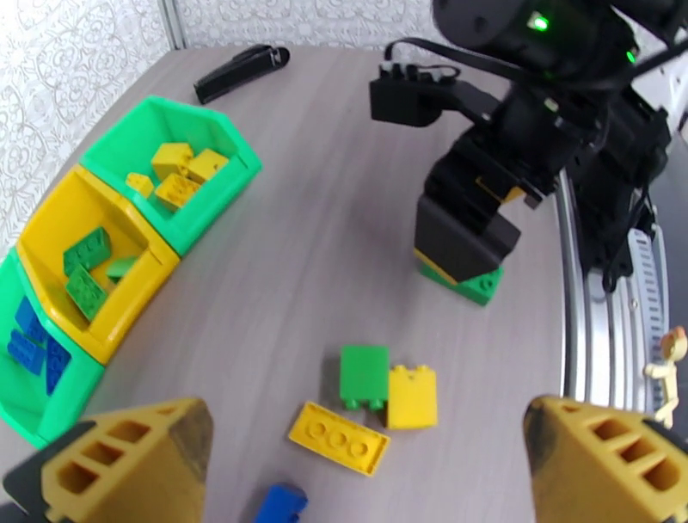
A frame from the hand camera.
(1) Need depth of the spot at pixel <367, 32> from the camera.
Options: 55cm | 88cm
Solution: 55cm
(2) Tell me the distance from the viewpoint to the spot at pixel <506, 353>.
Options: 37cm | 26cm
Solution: 26cm
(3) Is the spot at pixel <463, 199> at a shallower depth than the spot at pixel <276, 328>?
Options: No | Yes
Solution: Yes
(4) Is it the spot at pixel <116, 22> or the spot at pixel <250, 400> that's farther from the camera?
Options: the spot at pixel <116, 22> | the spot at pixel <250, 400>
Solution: the spot at pixel <116, 22>
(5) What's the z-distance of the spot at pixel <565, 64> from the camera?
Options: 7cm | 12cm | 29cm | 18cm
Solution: 12cm
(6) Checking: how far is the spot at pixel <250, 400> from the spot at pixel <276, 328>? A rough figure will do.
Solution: 6cm
